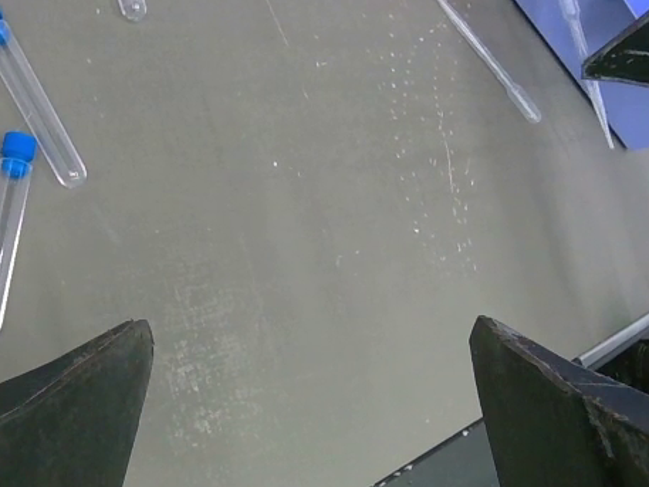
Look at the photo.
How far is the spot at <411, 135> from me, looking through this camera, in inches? 15.3 in.
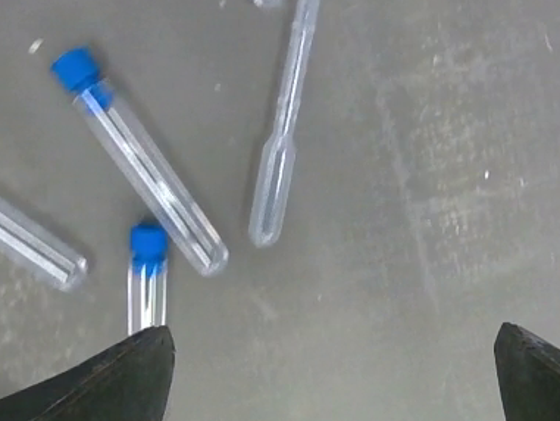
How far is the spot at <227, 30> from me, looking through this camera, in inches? 8.1 in.
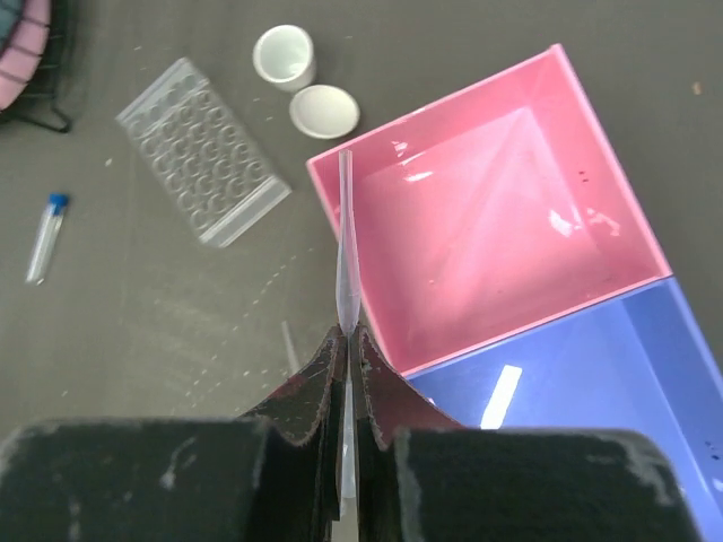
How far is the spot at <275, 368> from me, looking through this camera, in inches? 14.1 in.
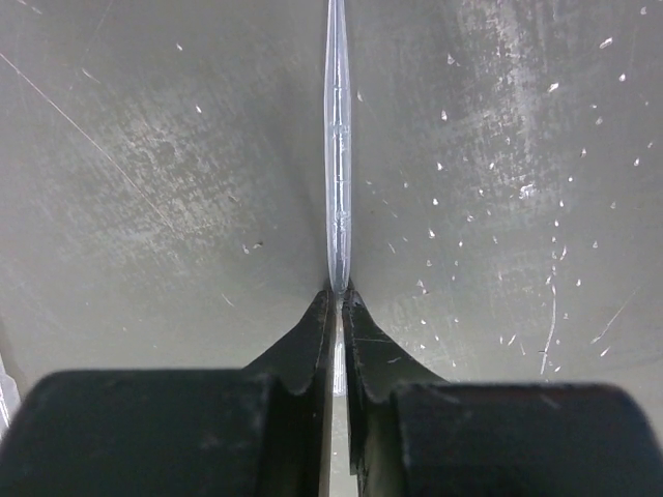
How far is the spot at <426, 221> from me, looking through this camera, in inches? 5.3 in.
